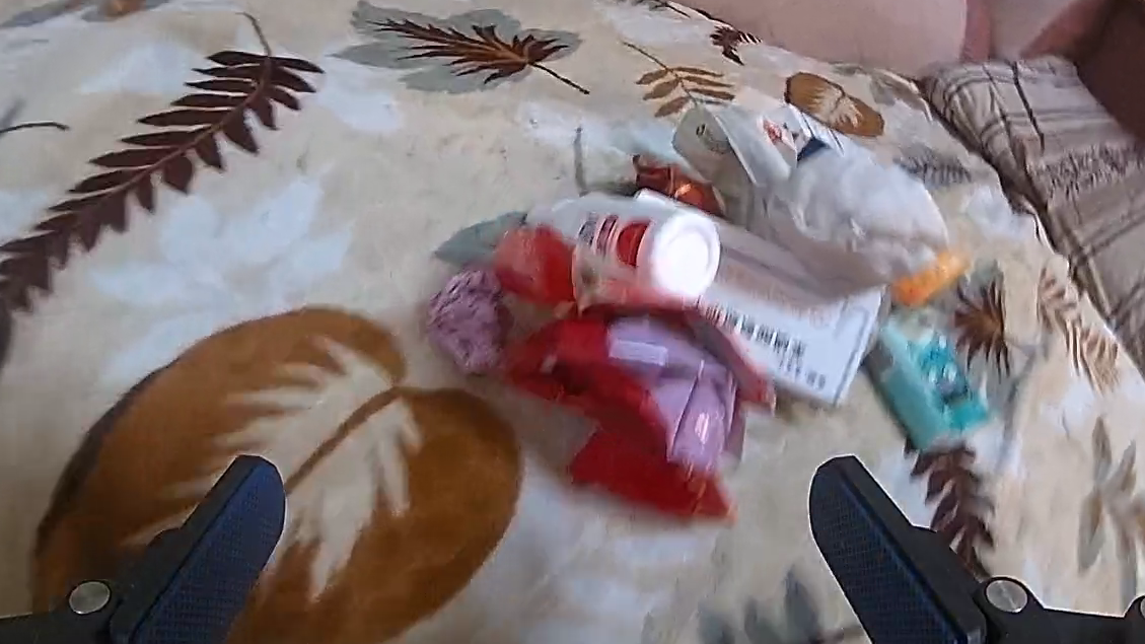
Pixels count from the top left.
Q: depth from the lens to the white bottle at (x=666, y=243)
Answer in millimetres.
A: 189 millimetres
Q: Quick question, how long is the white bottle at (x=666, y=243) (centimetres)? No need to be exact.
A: 6 centimetres
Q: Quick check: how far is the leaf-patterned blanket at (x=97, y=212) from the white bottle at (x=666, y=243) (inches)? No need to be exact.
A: 8 inches
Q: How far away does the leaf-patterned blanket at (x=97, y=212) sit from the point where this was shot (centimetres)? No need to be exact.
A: 19 centimetres
